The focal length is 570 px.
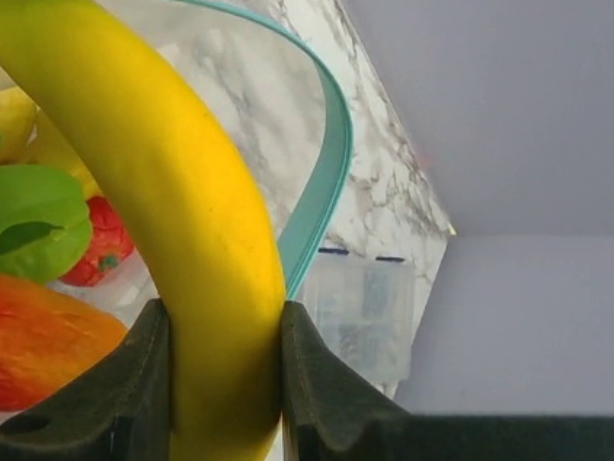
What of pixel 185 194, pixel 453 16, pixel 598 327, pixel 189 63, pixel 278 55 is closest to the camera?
pixel 185 194

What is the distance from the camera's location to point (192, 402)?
125mm

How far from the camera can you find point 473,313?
809 mm

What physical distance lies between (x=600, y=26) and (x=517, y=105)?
0.13 meters

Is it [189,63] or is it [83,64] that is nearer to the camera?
[83,64]

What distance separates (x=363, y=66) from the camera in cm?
68.2

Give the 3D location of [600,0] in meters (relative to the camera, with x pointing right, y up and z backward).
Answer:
(0.270, 0.212, -0.551)

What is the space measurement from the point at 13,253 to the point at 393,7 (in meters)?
0.53

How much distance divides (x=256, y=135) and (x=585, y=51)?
1.130 ft

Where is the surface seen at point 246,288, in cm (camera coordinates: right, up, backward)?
(-1.3, -1.3, -12.5)

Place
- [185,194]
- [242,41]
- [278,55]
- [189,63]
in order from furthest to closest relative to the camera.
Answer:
1. [278,55]
2. [242,41]
3. [189,63]
4. [185,194]

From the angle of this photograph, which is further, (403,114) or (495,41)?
(403,114)

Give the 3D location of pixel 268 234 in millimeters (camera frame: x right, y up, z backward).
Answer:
(-9, -1, -136)

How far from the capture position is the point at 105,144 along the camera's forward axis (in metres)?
0.12

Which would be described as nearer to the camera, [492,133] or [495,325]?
[492,133]

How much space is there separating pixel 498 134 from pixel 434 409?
13.99 inches

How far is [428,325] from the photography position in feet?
2.72

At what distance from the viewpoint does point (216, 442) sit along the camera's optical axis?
0.13 metres

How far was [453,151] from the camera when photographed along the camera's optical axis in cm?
77.9

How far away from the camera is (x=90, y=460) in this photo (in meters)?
0.06

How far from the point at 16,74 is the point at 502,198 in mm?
763

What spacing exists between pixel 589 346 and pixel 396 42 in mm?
429

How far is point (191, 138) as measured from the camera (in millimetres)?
128
